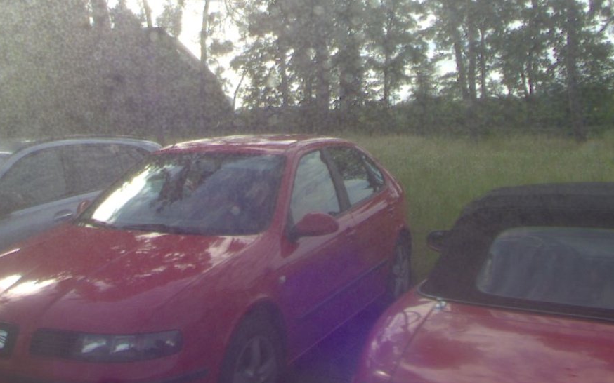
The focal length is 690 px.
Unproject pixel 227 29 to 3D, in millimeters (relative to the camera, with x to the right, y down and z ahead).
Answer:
(-6819, -13131, 57260)

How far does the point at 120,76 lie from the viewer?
51.7ft

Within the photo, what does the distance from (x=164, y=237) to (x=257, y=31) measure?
55.4 m

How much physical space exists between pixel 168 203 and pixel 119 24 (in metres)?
10.4

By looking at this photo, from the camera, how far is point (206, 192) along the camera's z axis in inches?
208

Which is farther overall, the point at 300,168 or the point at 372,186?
the point at 372,186

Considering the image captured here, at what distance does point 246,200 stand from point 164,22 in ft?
28.1

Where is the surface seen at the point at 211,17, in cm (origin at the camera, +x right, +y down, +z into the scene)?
(-793, -1372, 5504)

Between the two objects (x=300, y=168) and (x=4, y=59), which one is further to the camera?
(x=4, y=59)

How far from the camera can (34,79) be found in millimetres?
26038

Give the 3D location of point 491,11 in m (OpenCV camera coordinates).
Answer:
(13.87, -13.38, 54.65)

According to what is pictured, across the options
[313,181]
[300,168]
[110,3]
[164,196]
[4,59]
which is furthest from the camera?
[110,3]

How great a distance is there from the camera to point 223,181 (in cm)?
518

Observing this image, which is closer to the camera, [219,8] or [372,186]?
[372,186]

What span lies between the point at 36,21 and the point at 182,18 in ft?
12.0

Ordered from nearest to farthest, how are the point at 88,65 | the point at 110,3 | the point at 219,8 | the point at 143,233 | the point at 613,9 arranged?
the point at 143,233, the point at 88,65, the point at 110,3, the point at 613,9, the point at 219,8

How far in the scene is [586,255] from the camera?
11.9 feet

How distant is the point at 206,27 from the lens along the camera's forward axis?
52384 mm

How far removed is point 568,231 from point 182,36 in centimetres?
1199

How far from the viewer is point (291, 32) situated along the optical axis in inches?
1935

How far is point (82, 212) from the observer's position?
457 centimetres

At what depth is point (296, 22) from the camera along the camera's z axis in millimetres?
54948

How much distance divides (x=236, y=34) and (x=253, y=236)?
55.8m
